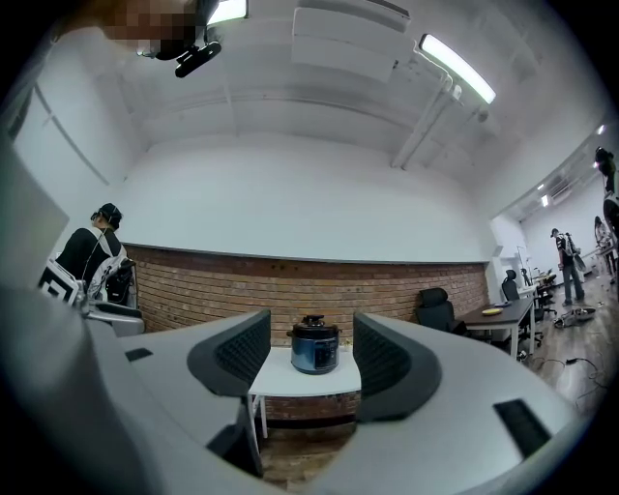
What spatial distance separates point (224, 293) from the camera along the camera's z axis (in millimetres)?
1043

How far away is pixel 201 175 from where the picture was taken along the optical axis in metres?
1.290

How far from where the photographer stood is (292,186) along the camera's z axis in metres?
1.358

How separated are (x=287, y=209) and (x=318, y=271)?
0.593m

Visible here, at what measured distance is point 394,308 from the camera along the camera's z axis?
1.160 meters

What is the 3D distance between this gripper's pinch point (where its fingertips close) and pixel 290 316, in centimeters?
107.4

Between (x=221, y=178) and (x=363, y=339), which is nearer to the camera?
(x=363, y=339)

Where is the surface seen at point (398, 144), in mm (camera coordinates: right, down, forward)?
(1340, -1460, 1741)

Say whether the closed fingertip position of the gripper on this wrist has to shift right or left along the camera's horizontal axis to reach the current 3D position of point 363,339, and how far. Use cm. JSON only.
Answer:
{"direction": "right", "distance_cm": 3.9}

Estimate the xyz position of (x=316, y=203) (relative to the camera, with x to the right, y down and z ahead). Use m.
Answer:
(0.072, -0.356, 1.310)

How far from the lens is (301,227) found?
1.194 m

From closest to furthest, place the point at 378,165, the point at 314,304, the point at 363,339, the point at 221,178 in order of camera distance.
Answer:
the point at 363,339 → the point at 314,304 → the point at 221,178 → the point at 378,165

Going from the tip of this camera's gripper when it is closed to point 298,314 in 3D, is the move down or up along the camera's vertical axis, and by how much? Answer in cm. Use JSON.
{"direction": "down", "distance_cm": 50.0}

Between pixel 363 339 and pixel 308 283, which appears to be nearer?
pixel 363 339

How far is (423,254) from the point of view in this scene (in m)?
1.267

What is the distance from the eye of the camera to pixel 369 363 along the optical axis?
0.212ft

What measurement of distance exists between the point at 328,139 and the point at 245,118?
1.151 meters

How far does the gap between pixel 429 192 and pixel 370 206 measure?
1.184 m

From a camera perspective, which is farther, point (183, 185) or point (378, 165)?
point (378, 165)

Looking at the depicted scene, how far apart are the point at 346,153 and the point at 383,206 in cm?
88.2

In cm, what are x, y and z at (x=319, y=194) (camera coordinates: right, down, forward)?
(10.3, -45.5, 135.6)

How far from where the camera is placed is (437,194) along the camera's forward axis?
1.707m

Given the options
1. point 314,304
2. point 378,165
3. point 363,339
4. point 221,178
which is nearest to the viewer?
point 363,339

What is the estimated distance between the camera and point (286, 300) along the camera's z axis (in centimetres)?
109.0

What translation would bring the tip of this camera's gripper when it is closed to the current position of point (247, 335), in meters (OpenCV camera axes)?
(-0.026, -0.003, -0.039)

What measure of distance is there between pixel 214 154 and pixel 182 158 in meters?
0.481

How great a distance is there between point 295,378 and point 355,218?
1.252 meters
